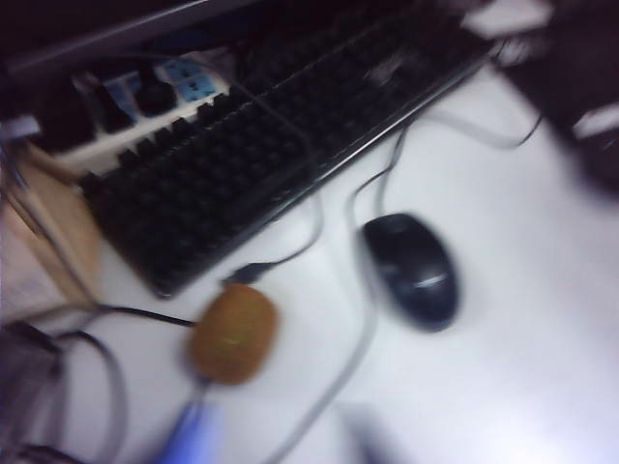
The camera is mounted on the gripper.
> Distance the end effector must still advance to come level with the brown-golden fuzzy oval kiwi seen at (233, 333), in cm?
I'd say 16.4 cm.
> Relative to my fingertips, how far to the side is the brown-golden fuzzy oval kiwi seen at (233, 333), in cm?
Around 5.0 cm left.
